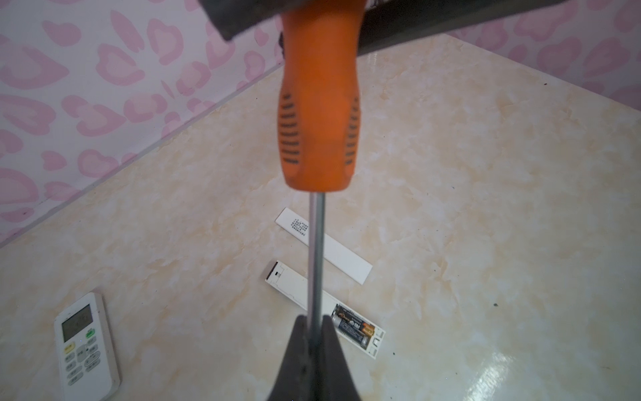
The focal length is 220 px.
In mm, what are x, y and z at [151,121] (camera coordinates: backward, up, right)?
(-461, 151, -330)

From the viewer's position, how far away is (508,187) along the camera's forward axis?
32.7cm

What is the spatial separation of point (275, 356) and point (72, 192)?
49.4cm

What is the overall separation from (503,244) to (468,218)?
4.9 cm

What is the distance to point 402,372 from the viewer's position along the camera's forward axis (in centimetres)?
24.5

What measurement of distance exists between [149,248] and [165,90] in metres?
0.292

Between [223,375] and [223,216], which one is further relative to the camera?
[223,216]

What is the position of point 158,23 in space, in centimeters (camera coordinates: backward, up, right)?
(-38.1, 28.2, -26.2)

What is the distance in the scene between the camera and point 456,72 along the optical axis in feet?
1.483

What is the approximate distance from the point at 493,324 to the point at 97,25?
661 millimetres

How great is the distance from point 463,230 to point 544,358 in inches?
5.59

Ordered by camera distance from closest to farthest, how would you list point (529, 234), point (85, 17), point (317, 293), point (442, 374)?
point (317, 293) → point (442, 374) → point (529, 234) → point (85, 17)

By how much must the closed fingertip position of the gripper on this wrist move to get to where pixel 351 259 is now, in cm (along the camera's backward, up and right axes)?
(-21.0, -2.5, 5.5)

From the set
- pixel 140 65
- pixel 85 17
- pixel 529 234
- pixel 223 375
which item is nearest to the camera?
pixel 223 375

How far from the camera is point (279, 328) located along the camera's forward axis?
0.918ft

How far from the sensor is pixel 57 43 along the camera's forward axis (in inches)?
12.80

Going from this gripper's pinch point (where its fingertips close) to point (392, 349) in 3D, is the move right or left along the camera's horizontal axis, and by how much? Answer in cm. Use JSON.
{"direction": "right", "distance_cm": 9.3}

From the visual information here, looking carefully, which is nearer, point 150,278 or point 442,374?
point 442,374

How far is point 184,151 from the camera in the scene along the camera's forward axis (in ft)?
1.447

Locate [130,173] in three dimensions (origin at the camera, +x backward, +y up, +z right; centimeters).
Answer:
(-43.3, 4.9, -35.1)

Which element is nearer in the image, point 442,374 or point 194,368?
point 442,374

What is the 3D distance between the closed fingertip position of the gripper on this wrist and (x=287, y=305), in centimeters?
21.4

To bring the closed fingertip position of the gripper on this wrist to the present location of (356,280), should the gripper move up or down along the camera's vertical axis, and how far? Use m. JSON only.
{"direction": "down", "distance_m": 0.047}

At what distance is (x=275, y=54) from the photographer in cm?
55.1

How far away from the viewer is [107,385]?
26.0 cm

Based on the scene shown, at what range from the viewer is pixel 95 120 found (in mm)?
404

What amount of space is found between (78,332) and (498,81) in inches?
30.34
